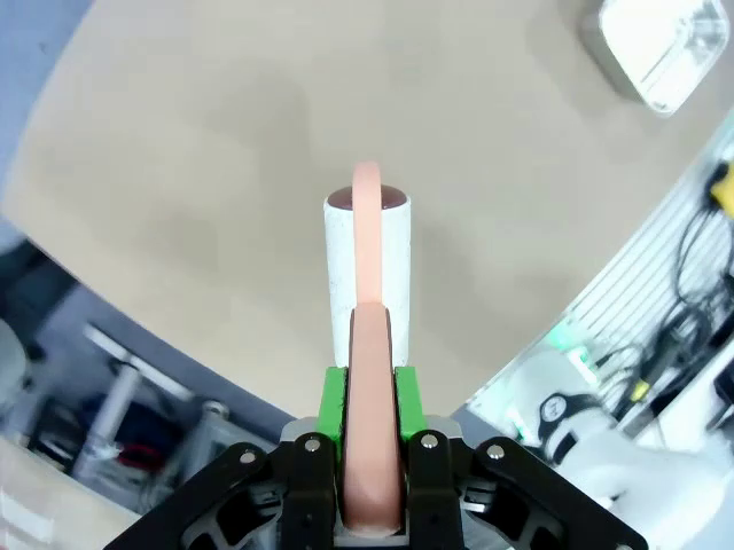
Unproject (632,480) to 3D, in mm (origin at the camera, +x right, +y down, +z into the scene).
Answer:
(338, 253, 409)

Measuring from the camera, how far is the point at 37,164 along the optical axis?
1.071ft

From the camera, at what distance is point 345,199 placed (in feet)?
0.65

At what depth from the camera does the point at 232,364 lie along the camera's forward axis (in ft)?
1.48

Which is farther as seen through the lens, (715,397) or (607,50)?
(715,397)

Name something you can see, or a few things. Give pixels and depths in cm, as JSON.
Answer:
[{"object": "pan", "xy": [658, 46], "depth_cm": 32.5}, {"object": "roller", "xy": [368, 262], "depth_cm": 17.6}, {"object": "table", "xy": [207, 206], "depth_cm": 36.9}]

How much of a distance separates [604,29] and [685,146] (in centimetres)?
21.2

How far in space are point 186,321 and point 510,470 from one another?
403 millimetres

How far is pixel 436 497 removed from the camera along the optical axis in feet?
0.27

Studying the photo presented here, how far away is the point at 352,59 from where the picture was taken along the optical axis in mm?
325

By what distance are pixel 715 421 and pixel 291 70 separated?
4.113ft

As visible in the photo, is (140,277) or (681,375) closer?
(140,277)

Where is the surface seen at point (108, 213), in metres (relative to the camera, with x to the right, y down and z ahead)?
(-0.258, -0.068, 0.360)

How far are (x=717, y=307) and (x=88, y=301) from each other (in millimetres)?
1854

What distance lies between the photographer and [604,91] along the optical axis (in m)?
0.35

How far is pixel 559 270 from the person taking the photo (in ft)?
1.42

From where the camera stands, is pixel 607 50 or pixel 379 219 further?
pixel 607 50

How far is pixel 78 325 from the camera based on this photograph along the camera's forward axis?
4.276ft
